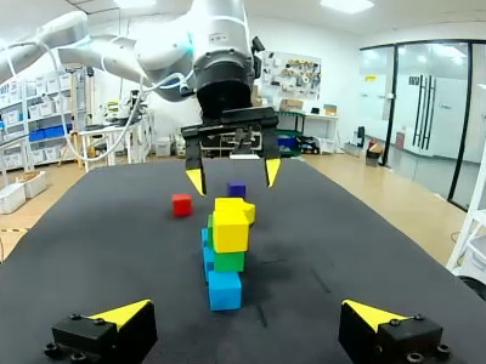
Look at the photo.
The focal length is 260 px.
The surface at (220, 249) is 6 cm above the work surface.
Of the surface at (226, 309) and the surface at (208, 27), the surface at (208, 27) is higher.
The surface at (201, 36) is 30 cm above the work surface.
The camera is 19 cm above the work surface.
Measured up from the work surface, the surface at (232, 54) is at 26 cm.
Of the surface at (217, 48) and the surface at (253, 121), the surface at (253, 121) is lower.
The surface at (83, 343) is 13 cm above the work surface.
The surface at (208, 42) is 28 cm above the work surface.
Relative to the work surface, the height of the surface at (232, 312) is 0 cm.
